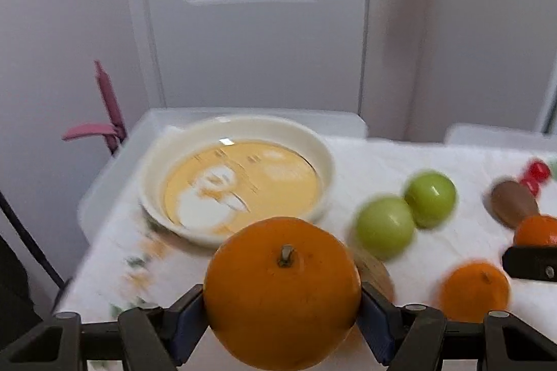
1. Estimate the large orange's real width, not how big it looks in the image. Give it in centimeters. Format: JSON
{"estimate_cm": 5.5}
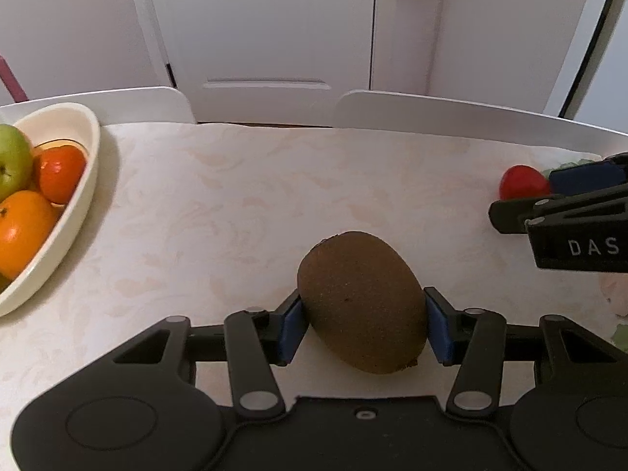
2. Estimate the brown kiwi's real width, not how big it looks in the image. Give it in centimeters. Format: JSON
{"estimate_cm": 4.5}
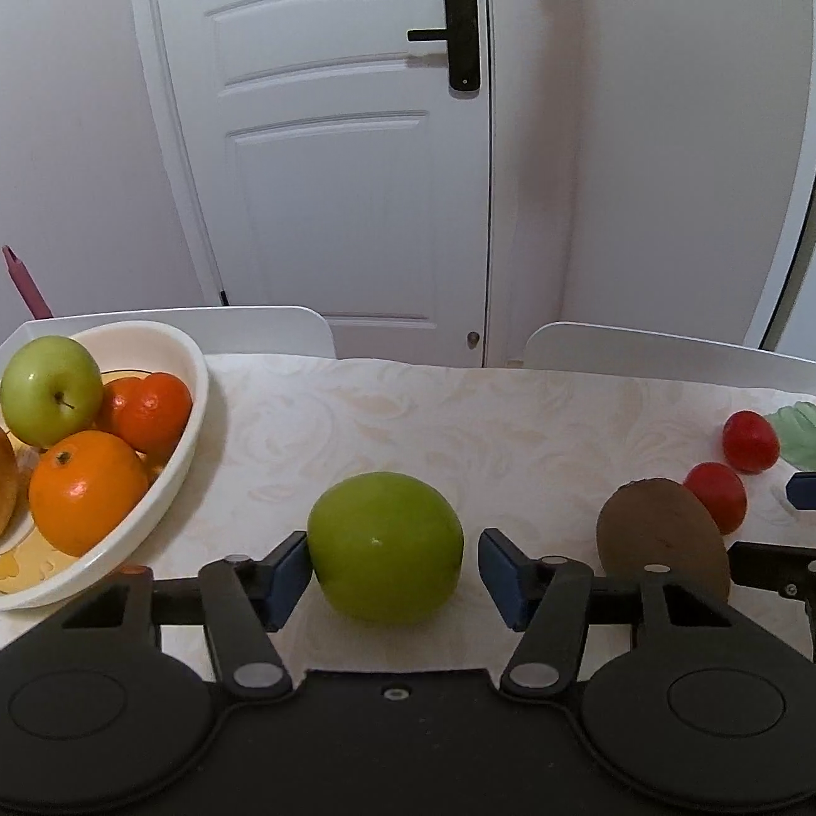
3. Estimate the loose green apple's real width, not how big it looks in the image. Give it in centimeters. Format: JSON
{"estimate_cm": 4.6}
